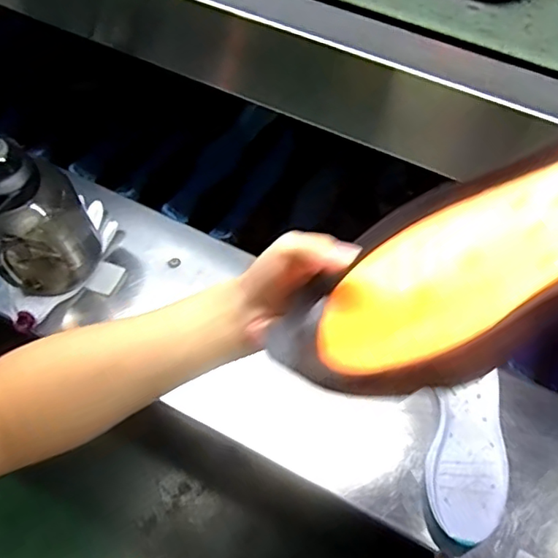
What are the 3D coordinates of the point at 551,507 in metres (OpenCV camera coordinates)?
(0.314, 0.261, 0.635)

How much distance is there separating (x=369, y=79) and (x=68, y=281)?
49.5cm

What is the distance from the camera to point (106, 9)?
0.664m

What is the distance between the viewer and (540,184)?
0.295 meters

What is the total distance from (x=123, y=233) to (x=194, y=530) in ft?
2.488

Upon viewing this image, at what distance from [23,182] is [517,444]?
0.644 m

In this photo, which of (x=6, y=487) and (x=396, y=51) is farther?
(x=6, y=487)

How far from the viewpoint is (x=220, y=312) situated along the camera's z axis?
0.379m

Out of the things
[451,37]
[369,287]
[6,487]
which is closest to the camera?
[369,287]

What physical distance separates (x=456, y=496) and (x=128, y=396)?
419 millimetres

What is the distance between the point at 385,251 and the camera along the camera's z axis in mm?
345

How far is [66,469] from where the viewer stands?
1299 mm

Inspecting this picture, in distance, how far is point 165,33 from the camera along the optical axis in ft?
2.337

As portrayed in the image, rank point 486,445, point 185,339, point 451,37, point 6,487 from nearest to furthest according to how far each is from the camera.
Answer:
1. point 185,339
2. point 451,37
3. point 486,445
4. point 6,487

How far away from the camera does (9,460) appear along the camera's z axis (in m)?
0.371

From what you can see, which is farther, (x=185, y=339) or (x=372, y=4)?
(x=372, y=4)

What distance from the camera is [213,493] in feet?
4.270

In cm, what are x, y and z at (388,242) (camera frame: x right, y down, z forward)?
(6.9, -2.3, 34.6)

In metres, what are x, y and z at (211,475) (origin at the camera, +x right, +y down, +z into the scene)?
(-0.150, 0.446, 1.315)

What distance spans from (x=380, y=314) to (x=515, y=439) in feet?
1.473

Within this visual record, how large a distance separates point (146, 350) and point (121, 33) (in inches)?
19.43

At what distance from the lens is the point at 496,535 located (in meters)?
0.629

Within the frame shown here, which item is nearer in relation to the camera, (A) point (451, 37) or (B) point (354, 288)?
(B) point (354, 288)
